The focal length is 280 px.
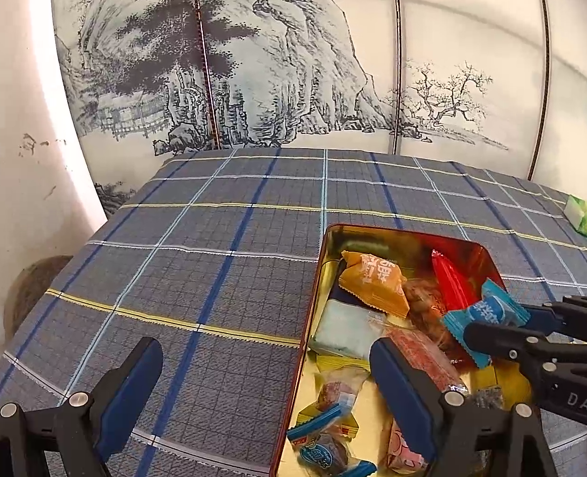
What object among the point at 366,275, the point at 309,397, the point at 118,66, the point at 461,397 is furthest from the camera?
the point at 118,66

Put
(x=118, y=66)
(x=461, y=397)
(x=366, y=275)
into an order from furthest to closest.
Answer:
(x=118, y=66) > (x=366, y=275) > (x=461, y=397)

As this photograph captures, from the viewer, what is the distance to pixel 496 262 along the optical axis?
0.303 metres

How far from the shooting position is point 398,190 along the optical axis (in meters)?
0.456

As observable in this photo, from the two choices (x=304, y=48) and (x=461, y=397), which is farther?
(x=304, y=48)

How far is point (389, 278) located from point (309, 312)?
74mm

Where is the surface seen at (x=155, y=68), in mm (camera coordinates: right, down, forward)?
(-354, -471, 592)

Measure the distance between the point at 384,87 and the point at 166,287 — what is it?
0.689 m

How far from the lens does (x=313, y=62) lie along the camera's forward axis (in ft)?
1.992

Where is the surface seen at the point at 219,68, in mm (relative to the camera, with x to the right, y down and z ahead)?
(-177, -442, 611)

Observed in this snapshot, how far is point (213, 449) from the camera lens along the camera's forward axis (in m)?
0.145

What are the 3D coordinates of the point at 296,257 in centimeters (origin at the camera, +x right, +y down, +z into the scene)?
(0.4, 2.1, 31.4)

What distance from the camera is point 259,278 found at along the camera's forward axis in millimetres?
285

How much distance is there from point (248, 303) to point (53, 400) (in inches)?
8.60

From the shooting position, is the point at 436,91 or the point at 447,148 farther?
the point at 447,148

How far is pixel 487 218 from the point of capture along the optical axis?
39.2 cm

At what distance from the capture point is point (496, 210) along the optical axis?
41.1 centimetres

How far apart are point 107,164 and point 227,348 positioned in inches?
33.50

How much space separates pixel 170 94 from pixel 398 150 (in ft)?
2.117

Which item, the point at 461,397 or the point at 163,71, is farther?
the point at 163,71

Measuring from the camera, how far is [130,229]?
14.67 inches

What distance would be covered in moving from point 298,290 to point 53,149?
0.967 m

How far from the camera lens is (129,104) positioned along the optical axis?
0.648 m
